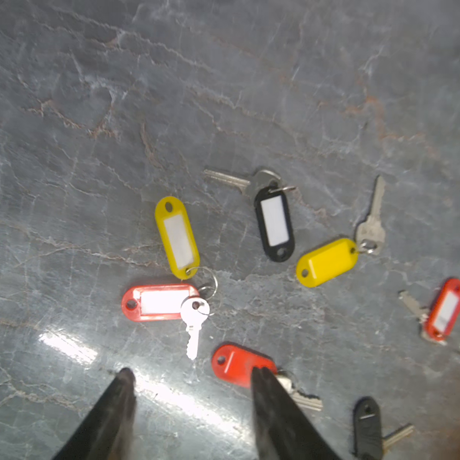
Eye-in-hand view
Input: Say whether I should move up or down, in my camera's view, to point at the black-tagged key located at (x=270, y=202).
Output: Up.
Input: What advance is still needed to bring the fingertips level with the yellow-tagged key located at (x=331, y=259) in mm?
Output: 90 millimetres.
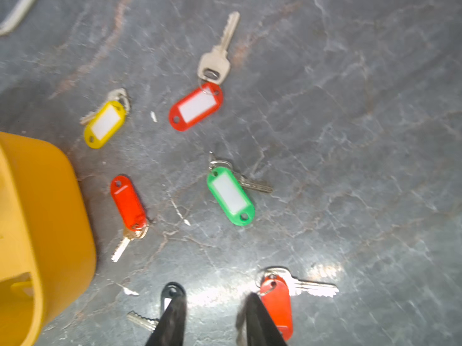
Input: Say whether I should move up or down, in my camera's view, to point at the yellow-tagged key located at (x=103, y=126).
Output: Up.
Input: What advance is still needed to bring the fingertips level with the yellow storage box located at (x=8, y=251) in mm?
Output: 101 millimetres.
